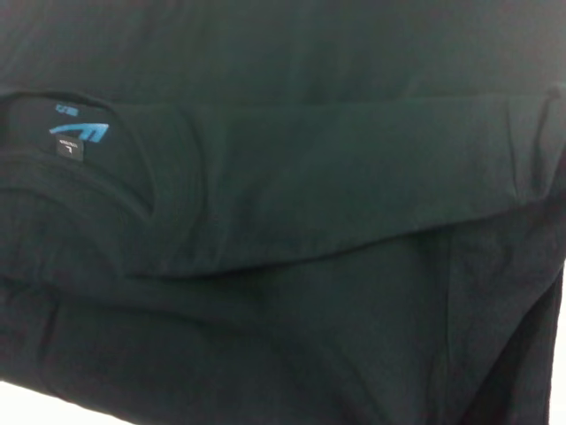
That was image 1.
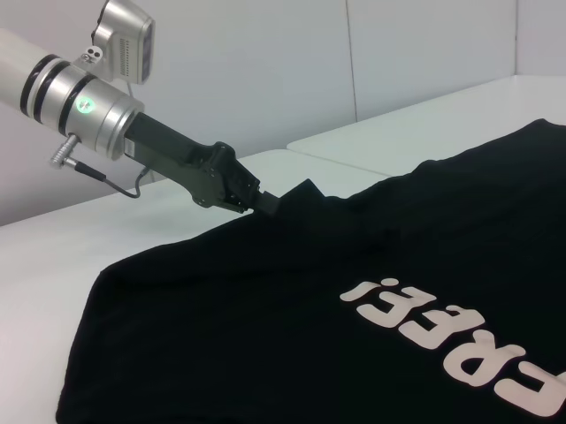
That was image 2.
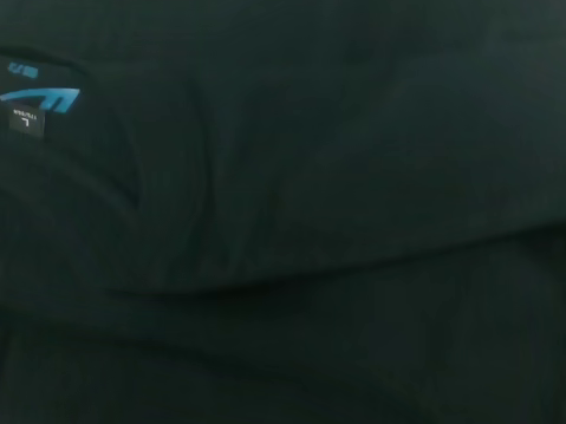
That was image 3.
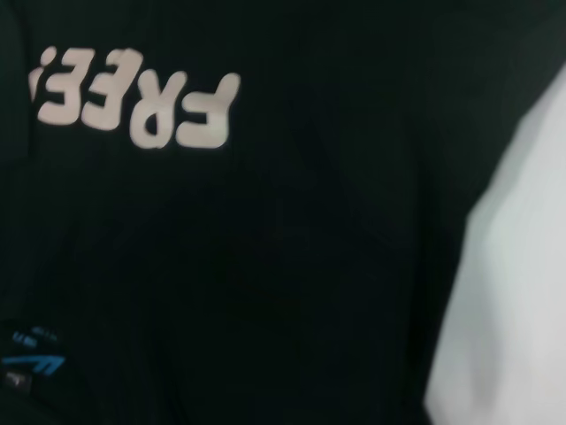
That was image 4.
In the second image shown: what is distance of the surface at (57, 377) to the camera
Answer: approx. 383 mm
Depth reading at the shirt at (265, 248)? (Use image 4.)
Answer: approx. 269 mm
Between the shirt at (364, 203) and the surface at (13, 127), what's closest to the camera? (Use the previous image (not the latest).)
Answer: the shirt at (364, 203)
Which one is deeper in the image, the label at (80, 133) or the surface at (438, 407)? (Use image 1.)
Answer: the label at (80, 133)
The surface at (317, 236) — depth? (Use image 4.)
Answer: approx. 259 mm
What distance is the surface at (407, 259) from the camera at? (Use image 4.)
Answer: approx. 238 mm
